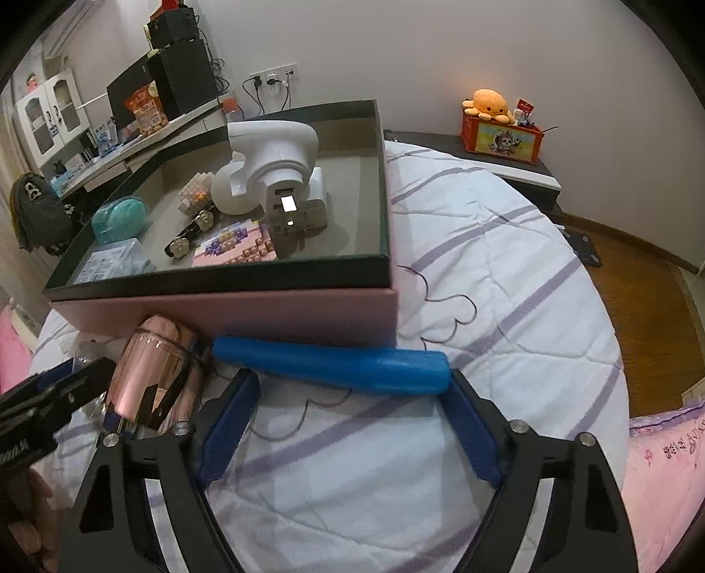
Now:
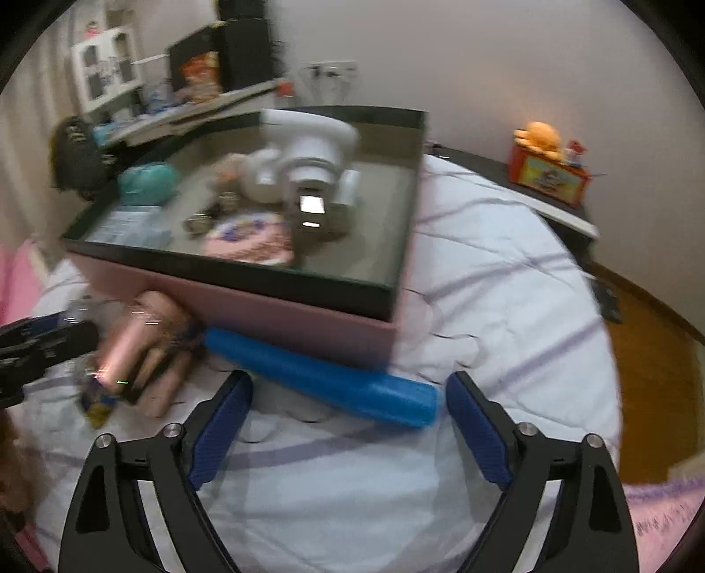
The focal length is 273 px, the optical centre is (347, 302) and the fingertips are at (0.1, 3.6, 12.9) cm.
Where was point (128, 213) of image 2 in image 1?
[107, 252]
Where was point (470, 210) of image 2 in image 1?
[435, 183]
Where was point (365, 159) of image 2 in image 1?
[324, 155]
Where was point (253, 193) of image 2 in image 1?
[226, 206]
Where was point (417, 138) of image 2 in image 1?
[372, 126]
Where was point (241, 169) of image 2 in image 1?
[211, 186]
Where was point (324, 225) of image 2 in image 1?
[304, 222]
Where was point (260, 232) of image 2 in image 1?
[242, 240]
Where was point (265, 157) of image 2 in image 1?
[232, 170]
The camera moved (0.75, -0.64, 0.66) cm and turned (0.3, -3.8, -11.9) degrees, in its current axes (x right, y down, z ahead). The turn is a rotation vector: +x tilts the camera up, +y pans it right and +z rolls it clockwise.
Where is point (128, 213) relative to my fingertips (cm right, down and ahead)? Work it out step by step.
In image 1: (107, 252)
Lens distortion: too large to triangulate
Depth by eye ≈ 16.7 cm
Right of the camera ≈ -18.9 cm
Down from the camera ≈ -7.6 cm
Offset = (right, down, depth) - fingertips = (-18.9, -7.6, 16.7) - (0.1, 3.6, 12.9) = (-19.0, -11.2, 3.8) cm
Is that point where the fingertips would close? no
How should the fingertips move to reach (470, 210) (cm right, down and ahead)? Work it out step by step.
In image 1: (435, 183)
Lens distortion: too large to triangulate
Depth by eye ≈ 18.7 cm
Right of the camera ≈ 9.5 cm
Down from the camera ≈ -7.1 cm
Offset = (right, down, depth) - fingertips = (9.5, -7.1, 18.7) - (0.1, 3.6, 12.9) = (9.4, -10.7, 5.8) cm
Is that point where the fingertips would close? no
